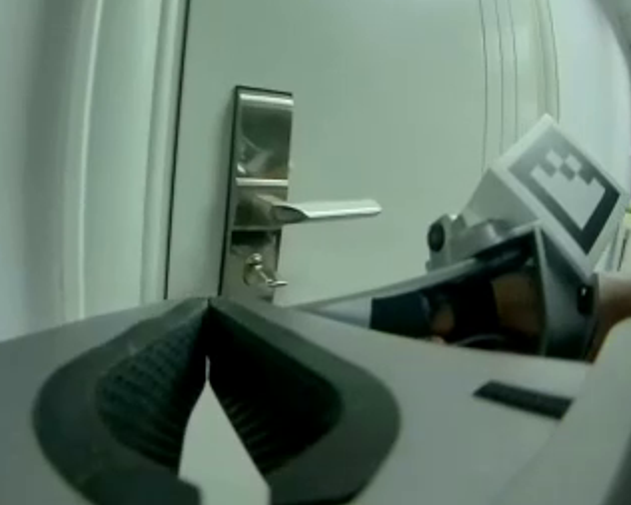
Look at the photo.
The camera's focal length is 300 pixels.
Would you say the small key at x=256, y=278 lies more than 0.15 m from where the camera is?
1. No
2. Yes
2
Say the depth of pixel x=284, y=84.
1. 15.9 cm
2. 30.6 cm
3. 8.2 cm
2
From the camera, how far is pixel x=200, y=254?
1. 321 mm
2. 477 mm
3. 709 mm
1
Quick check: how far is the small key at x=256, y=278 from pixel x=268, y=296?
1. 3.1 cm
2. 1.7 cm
1
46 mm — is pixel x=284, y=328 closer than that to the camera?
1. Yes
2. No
2
